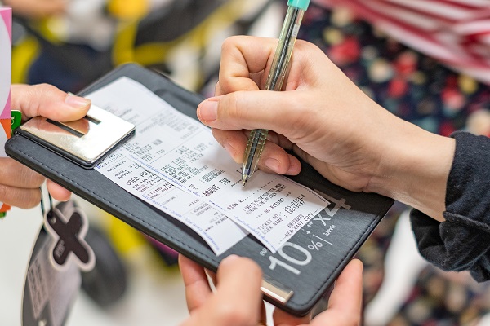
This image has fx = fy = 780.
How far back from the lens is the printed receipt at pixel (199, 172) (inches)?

The printed receipt at pixel (199, 172) appears at a camera distance of 18.5in.

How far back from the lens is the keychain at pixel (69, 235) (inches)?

The keychain at pixel (69, 235) appears at a camera distance of 20.3in.

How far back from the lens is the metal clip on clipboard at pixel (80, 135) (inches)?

The metal clip on clipboard at pixel (80, 135) appears at a camera distance of 18.8in.

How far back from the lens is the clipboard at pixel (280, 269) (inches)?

The clipboard at pixel (280, 269) appears at a camera distance of 16.8in.

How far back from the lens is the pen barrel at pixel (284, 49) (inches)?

The pen barrel at pixel (284, 49) appears at a camera distance of 18.6in.

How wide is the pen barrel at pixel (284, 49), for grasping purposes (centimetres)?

The true width of the pen barrel at pixel (284, 49) is 0.9cm.

